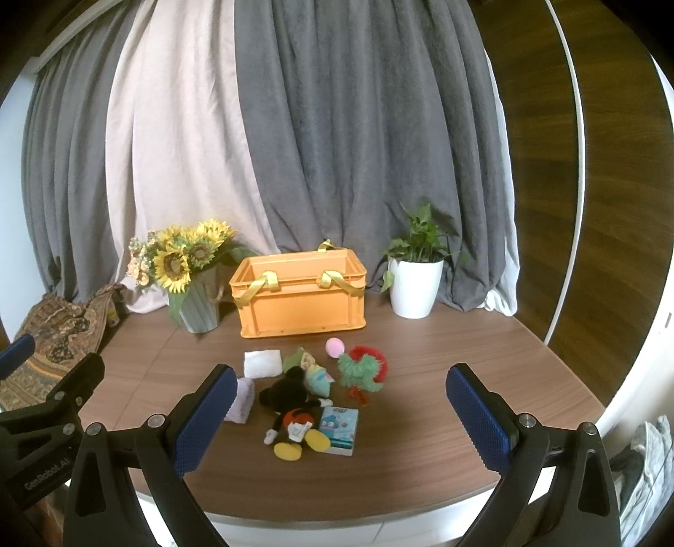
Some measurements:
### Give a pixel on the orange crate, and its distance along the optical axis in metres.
[301, 297], 0.55 m

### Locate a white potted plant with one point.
[415, 278]

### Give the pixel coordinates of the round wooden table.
[439, 378]

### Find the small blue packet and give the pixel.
[341, 429]

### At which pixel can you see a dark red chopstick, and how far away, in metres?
I can't spot any dark red chopstick.

